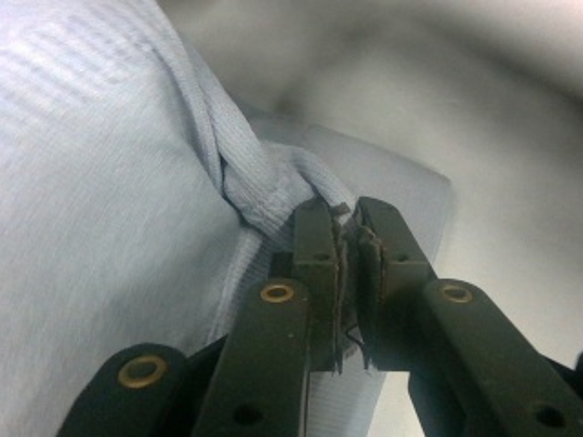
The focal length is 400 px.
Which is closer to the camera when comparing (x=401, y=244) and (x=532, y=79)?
(x=401, y=244)

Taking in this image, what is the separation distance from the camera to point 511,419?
0.152 ft

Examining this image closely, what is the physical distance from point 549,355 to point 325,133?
0.118 meters

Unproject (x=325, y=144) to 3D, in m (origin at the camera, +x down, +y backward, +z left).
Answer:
(-0.029, -0.158, -0.014)

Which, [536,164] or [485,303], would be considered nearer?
[485,303]

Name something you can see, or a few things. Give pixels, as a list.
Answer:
- cloth (276, 182)

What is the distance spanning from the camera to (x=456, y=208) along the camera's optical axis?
0.155 metres

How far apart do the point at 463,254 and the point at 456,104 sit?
0.066 metres

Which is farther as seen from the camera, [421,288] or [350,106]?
[350,106]

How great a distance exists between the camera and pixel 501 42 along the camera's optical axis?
0.180m

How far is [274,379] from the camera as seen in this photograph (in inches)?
2.13

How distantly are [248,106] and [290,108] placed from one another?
17 mm

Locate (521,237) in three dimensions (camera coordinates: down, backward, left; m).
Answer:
(0.008, -0.152, -0.091)

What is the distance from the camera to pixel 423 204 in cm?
15.3

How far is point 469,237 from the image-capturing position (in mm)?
151

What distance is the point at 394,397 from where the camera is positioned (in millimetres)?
133

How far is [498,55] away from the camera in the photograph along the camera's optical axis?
17.8cm

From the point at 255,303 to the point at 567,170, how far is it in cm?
15.8
